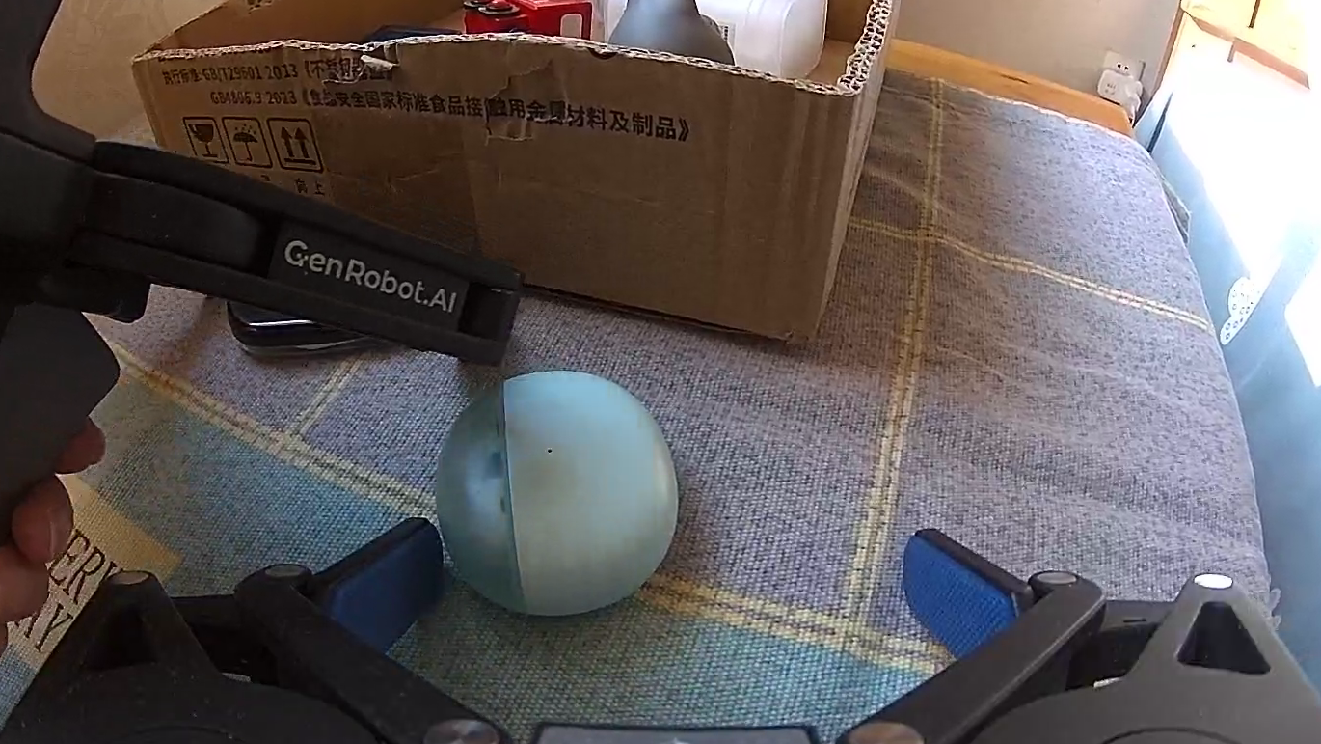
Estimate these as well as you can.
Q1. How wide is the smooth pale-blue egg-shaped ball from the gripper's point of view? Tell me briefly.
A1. The smooth pale-blue egg-shaped ball is approximately 1.8 inches in width.

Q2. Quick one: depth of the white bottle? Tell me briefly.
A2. From where the picture was taken, the white bottle is about 10.1 inches away.

